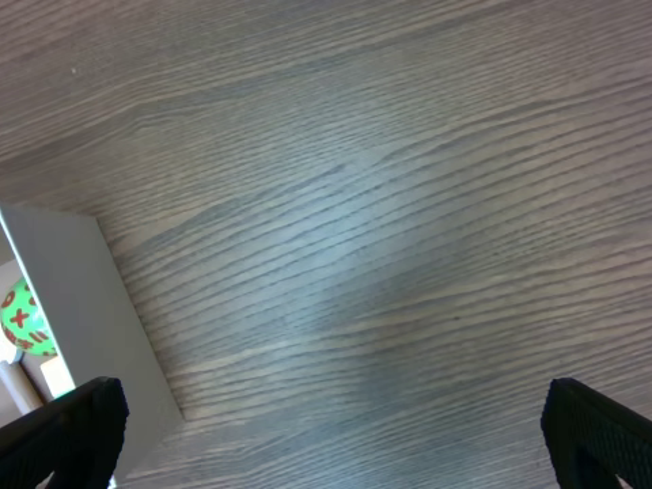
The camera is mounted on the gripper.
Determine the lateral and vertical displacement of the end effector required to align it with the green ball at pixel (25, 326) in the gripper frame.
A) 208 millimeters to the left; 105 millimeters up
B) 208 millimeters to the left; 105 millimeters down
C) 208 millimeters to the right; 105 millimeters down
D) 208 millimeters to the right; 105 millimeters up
B
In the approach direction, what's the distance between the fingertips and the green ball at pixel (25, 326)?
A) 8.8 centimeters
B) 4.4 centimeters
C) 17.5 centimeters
C
